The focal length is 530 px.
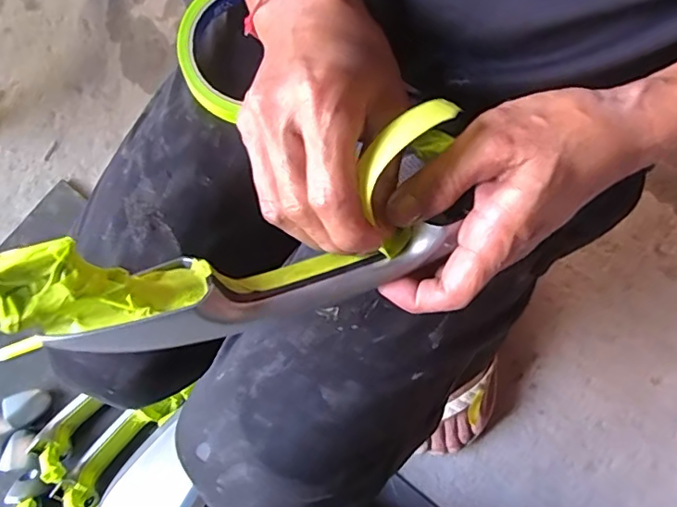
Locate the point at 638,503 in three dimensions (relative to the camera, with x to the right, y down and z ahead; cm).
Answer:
(36.5, 30.5, 66.3)

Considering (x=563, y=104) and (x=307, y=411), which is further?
(x=307, y=411)

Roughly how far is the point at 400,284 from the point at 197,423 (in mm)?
143

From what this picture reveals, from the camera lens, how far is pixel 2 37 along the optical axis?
0.765 metres

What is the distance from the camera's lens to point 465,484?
0.663 meters

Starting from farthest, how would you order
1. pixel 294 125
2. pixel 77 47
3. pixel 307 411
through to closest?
pixel 77 47 → pixel 307 411 → pixel 294 125

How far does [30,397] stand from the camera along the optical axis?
25.65 inches

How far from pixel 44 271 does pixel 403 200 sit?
0.162 m

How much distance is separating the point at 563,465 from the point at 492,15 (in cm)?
59.2

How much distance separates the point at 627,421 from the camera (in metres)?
0.679

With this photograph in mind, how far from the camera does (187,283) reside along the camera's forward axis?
25.2 centimetres

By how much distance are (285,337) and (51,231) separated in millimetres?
513

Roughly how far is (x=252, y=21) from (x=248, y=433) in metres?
0.225

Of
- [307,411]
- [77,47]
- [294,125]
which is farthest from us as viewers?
[77,47]

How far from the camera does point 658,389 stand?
689 millimetres

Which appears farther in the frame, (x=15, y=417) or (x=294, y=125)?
(x=15, y=417)

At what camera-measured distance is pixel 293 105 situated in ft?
0.732

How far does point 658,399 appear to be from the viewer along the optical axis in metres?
0.686

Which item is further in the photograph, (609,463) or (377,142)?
(609,463)

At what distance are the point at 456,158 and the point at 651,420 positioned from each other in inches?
23.76

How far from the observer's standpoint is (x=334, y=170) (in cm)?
21.8

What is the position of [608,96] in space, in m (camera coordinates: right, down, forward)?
(0.123, -0.071, 0.247)

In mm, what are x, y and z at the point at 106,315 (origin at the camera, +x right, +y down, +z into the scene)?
(-102, 27, 229)
